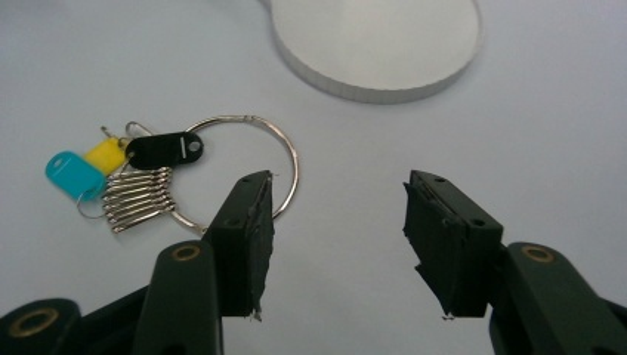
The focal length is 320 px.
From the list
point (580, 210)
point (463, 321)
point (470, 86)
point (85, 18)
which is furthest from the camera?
point (85, 18)

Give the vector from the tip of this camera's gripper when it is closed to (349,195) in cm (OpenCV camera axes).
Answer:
(1.5, 0.5, 9.3)

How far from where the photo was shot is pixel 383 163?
8.48 inches

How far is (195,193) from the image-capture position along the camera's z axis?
205 millimetres

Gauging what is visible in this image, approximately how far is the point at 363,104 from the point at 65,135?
0.689ft

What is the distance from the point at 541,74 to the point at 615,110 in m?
0.06

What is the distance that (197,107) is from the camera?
23.2 centimetres

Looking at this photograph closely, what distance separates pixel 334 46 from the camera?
0.792 feet

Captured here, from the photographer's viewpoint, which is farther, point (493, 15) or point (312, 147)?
point (493, 15)

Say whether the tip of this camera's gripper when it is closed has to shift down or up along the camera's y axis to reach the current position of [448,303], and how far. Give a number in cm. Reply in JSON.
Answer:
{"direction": "down", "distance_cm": 2.3}

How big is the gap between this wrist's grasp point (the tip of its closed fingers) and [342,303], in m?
0.09

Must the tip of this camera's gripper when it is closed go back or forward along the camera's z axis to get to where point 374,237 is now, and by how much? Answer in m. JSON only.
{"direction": "forward", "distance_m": 0.082}

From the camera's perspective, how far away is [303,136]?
223 mm

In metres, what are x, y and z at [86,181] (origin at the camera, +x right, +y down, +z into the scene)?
(-0.139, 0.002, 0.196)

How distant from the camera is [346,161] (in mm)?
215

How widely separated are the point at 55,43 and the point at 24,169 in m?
0.11

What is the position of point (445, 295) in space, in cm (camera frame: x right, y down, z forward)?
(3.2, 2.8, 7.6)

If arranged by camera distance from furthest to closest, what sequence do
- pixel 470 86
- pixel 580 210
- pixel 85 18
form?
pixel 85 18
pixel 470 86
pixel 580 210

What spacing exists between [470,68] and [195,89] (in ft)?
0.69

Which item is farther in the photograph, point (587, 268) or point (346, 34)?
point (346, 34)

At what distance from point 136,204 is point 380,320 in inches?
6.17

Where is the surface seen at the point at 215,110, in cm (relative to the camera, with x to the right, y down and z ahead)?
(-7.0, -4.8, 23.1)

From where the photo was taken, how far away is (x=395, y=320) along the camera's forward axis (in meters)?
0.18

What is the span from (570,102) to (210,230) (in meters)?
0.28

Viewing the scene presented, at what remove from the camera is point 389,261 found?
0.19 m

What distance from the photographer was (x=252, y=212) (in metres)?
0.08

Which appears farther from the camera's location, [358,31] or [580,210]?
[358,31]
